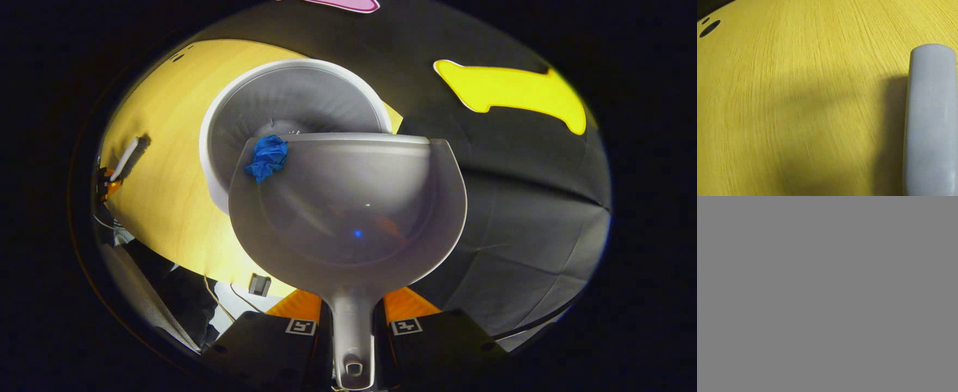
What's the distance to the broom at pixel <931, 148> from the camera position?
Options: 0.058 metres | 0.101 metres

0.101 metres

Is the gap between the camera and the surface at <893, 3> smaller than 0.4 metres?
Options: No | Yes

Yes

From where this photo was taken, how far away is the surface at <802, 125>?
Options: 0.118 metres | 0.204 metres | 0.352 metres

0.204 metres

